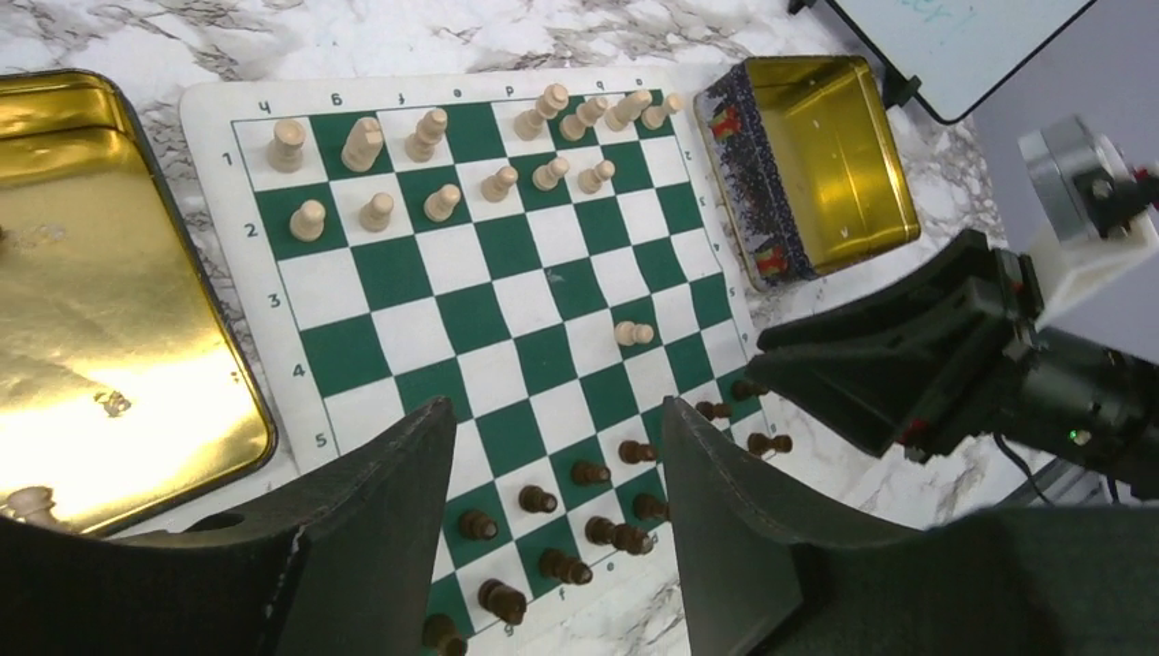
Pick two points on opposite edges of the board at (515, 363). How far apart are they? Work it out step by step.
Real size ≈ 33.5 cm
Edge pixels: (423, 77), (593, 602)
Apparent size = √((593 − 423)² + (602 − 77)²) = 552 px
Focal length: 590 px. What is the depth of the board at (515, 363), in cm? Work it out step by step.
Depth = focal length × real size ÷ apparent size = 590 × 33.5 ÷ 552 = 35.8 cm
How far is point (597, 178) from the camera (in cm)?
38.8
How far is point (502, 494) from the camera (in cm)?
34.1
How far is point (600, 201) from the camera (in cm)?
40.9
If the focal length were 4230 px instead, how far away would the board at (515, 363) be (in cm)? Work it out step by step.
Depth = focal length × real size ÷ apparent size = 4230 × 33.5 ÷ 552 = 256.7 cm
